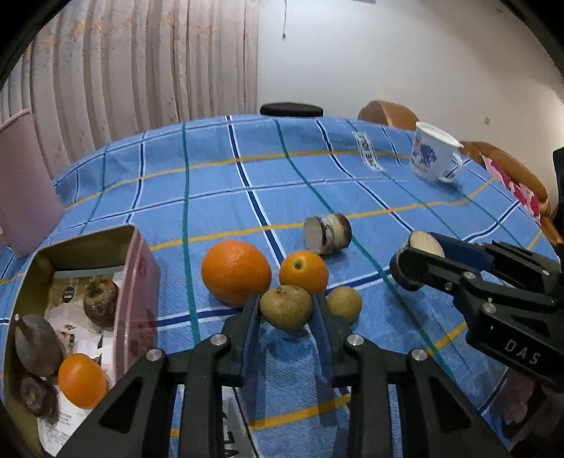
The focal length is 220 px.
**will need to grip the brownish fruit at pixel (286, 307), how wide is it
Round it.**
For the brownish fruit at pixel (286, 307), the width is 3 centimetres.

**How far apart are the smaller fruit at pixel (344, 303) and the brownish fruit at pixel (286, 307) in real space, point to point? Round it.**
The straight-line distance between the smaller fruit at pixel (344, 303) and the brownish fruit at pixel (286, 307) is 5 centimetres.

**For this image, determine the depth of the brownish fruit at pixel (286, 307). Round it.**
The distance from the camera to the brownish fruit at pixel (286, 307) is 11 centimetres.

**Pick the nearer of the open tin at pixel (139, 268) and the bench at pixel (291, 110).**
In this photo, of the open tin at pixel (139, 268) and the bench at pixel (291, 110), the one closer to the camera is the open tin.

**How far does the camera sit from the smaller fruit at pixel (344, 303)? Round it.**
The camera sees the smaller fruit at pixel (344, 303) at a depth of 13 centimetres.

